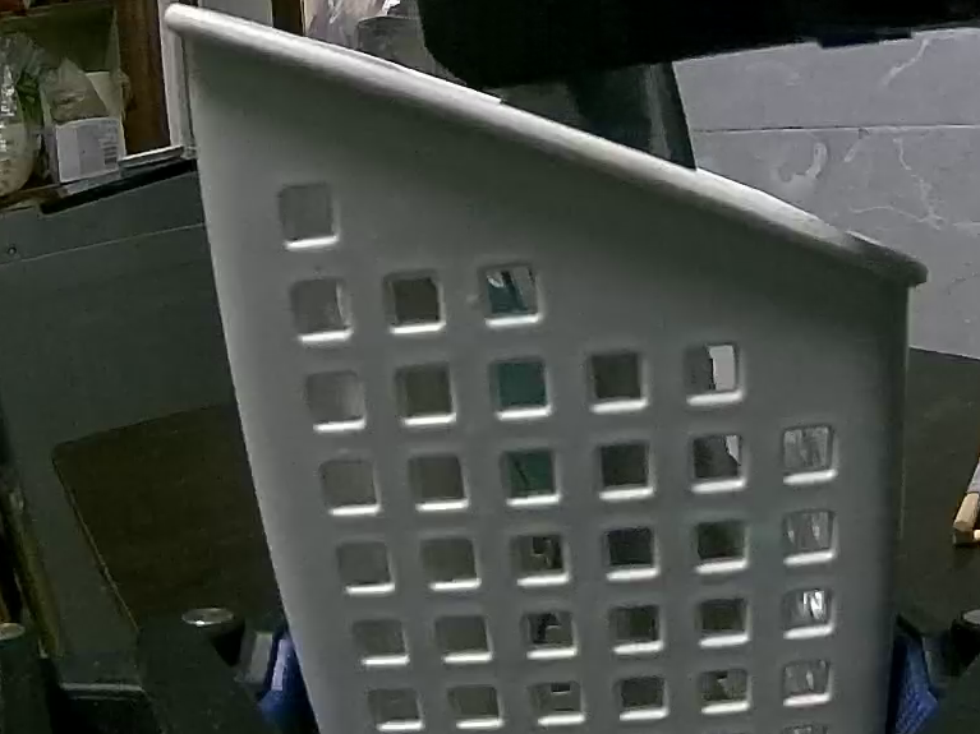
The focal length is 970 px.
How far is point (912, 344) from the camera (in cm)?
60.0
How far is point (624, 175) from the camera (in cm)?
8.7
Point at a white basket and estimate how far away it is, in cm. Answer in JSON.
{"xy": [571, 401], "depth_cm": 9.4}
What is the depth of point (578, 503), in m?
0.097
